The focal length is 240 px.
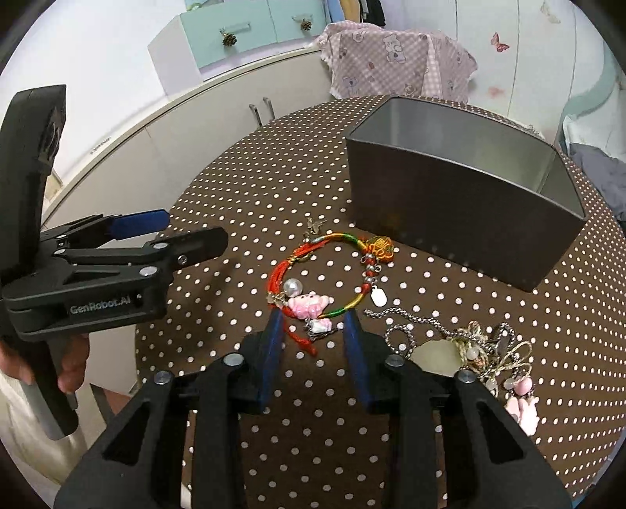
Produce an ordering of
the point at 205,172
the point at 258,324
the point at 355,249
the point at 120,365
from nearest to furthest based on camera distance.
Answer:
the point at 258,324
the point at 355,249
the point at 205,172
the point at 120,365

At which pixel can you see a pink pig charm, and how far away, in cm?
(309,305), 12.7 cm

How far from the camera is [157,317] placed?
0.253 feet

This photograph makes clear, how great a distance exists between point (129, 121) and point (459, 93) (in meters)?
1.576

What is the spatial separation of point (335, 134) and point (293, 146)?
0.053 m

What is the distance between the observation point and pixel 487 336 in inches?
3.86

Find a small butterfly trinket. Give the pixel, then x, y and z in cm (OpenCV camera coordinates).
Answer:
[315,225], at (0.2, -2.2, 17.4)

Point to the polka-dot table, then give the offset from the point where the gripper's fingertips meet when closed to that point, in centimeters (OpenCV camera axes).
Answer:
[243, 188], offset (-6.8, -10.1, 9.0)

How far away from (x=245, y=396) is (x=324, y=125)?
31.0cm

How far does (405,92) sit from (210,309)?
1.014 meters

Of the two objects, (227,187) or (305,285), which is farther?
(227,187)

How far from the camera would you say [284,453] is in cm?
8.8

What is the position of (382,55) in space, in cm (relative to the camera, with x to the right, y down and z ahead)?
(27.8, -80.0, 68.6)

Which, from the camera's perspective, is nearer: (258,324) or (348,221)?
(258,324)

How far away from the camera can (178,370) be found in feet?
0.399

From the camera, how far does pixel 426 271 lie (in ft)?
0.448

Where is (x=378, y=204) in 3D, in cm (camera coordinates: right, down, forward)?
(3.9, -3.1, 13.9)

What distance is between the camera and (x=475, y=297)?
11.9cm

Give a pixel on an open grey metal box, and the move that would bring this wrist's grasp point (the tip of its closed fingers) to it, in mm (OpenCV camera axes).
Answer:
[462,212], offset (77, -59, -22)

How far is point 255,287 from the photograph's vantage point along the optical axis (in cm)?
15.0

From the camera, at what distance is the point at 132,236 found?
15.4 cm
